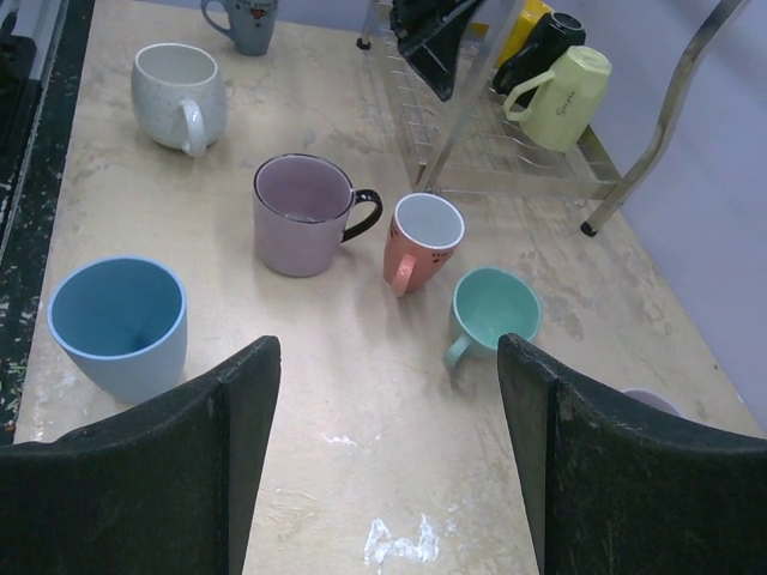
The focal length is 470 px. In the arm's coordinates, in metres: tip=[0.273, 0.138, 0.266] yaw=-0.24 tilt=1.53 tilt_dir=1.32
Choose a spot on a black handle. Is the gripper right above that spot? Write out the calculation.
Black handle: pixel (363, 197)
Spot straight below the gripper: (303, 514)
Error right in the picture ≈ 0.020 m
Error up in the picture ≈ 0.265 m
Picture right, in the arm's axes = (cos(yaw), sin(yaw)) = (cos(-0.24), sin(-0.24)) = (0.971, -0.238)
Picture up, in the arm's axes = (-sin(yaw), cos(yaw)) = (0.238, 0.971)
Move = error right * picture right + error up * picture up = 0.020 * (0.971, -0.238) + 0.265 * (0.238, 0.971) = (0.082, 0.253) m
Target = tip + move = (0.273, 0.138) + (0.082, 0.253) = (0.355, 0.391) m
Length of the move = sqrt(0.082^2 + 0.253^2) = 0.266 m
Lined up (within 0.02 m)? 0.266 >= 0.02, so no
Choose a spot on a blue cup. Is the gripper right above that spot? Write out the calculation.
Blue cup: pixel (118, 312)
Spot straight below the gripper: (303, 514)
Error right in the picture ≈ -0.154 m
Error up in the picture ≈ 0.118 m
Picture right, in the arm's axes = (cos(yaw), sin(yaw)) = (cos(-0.24), sin(-0.24)) = (0.971, -0.238)
Picture up, in the arm's axes = (-sin(yaw), cos(yaw)) = (0.238, 0.971)
Move = error right * picture right + error up * picture up = -0.154 * (0.971, -0.238) + 0.118 * (0.238, 0.971) = (-0.121, 0.151) m
Target = tip + move = (0.273, 0.138) + (-0.121, 0.151) = (0.152, 0.289) m
Length of the move = sqrt((-0.121)^2 + 0.151^2) = 0.193 m
Lined up (within 0.02 m)? 0.193 >= 0.02, so no
